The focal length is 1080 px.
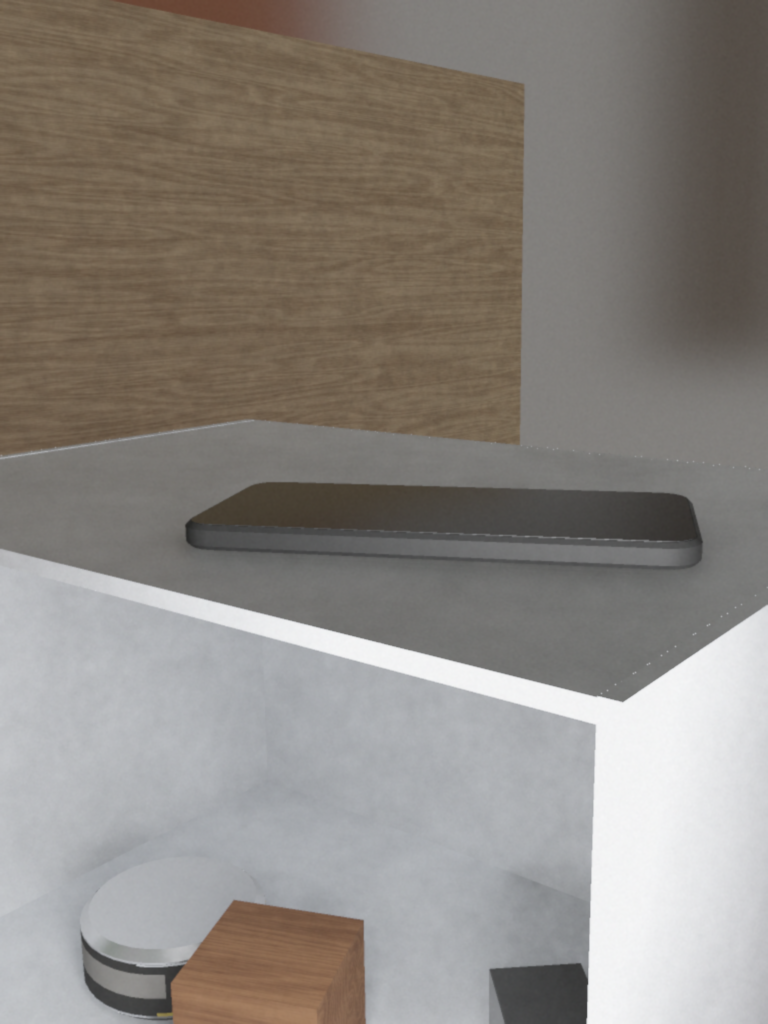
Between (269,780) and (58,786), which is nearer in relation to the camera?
(58,786)

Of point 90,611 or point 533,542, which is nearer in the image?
point 533,542

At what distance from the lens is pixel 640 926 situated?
0.760 ft

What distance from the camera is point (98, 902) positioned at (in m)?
0.502

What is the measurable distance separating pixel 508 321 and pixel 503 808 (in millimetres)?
5177

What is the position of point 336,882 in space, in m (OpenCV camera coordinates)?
(-0.026, 0.199, 0.581)

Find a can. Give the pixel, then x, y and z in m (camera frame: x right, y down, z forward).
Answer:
(155, 928), at (-0.102, 0.186, 0.482)

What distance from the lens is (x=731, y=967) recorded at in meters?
0.285

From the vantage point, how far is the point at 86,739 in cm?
58.3

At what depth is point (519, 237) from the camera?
5571mm

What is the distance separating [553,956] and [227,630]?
0.266m

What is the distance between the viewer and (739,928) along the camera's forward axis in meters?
0.286

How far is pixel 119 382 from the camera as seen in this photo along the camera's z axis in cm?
395.9

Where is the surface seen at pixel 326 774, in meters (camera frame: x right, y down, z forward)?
(-0.035, 0.162, 0.666)

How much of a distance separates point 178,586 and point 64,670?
0.973 ft

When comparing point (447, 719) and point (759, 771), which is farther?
point (447, 719)

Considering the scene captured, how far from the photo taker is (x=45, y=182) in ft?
11.958

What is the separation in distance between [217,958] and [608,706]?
27.2 cm
